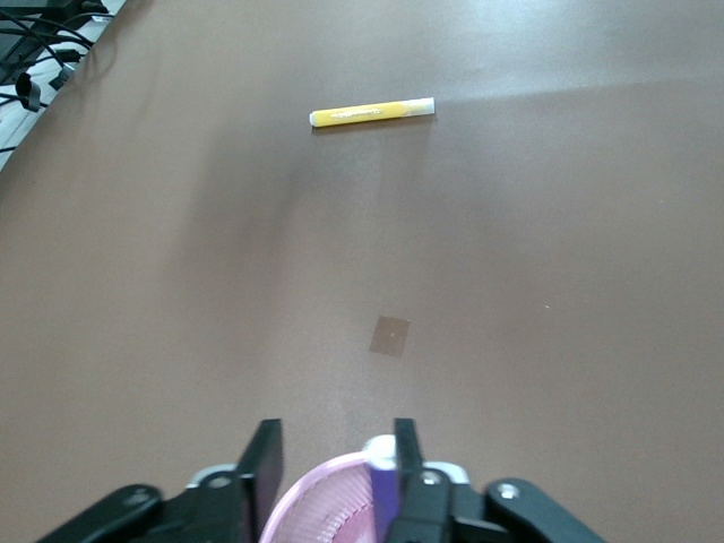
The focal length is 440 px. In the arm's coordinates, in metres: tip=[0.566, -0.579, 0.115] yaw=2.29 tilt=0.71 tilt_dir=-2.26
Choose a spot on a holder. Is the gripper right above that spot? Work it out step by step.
Holder: at (328, 509)
Where the gripper would land: (353, 461)
Error right in the image ≈ -0.013 m
Error up in the image ≈ -0.016 m
Image right, in the arm's axes = (cos(yaw), sin(yaw)) = (cos(2.29), sin(2.29)) = (-0.659, 0.752)
Image up, in the arm's axes = (-sin(yaw), cos(yaw)) = (-0.752, -0.659)
Move = error right · image right + error up · image up = -0.013 · (-0.659, 0.752) + (-0.016) · (-0.752, -0.659) = (0.021, 0.001) m
Goal = tip + move = (0.566, -0.579) + (0.021, 0.001) = (0.587, -0.578) m
Distance to move = √(0.021² + 0.001²) = 0.021 m
Lined up (within 0.02 m)? 0.021 ≥ 0.02, so no
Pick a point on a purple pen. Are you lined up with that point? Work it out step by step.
Purple pen: at (384, 499)
Where the gripper would land: (353, 461)
Error right in the image ≈ 0.015 m
Error up in the image ≈ -0.017 m
Image right, in the arm's axes = (cos(yaw), sin(yaw)) = (cos(2.29), sin(2.29)) = (-0.659, 0.752)
Image up, in the arm's axes = (-sin(yaw), cos(yaw)) = (-0.752, -0.659)
Move = error right · image right + error up · image up = 0.015 · (-0.659, 0.752) + (-0.017) · (-0.752, -0.659) = (0.003, 0.022) m
Goal = tip + move = (0.566, -0.579) + (0.003, 0.022) = (0.569, -0.557) m
Distance to move = √(0.003² + 0.022²) = 0.022 m
Lined up (within 0.02 m)? 0.022 ≥ 0.02, so no
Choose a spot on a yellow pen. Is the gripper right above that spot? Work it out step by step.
Yellow pen: at (372, 112)
Where the gripper would land: (353, 461)
Error right in the image ≈ 0.005 m
Error up in the image ≈ 0.366 m
Image right, in the arm's axes = (cos(yaw), sin(yaw)) = (cos(2.29), sin(2.29)) = (-0.659, 0.752)
Image up, in the arm's axes = (-sin(yaw), cos(yaw)) = (-0.752, -0.659)
Move = error right · image right + error up · image up = 0.005 · (-0.659, 0.752) + 0.366 · (-0.752, -0.659) = (-0.279, -0.237) m
Goal = tip + move = (0.566, -0.579) + (-0.279, -0.237) = (0.287, -0.816) m
Distance to move = √((-0.279)² + (-0.237)²) = 0.366 m
Lined up (within 0.02 m)? 0.366 ≥ 0.02, so no
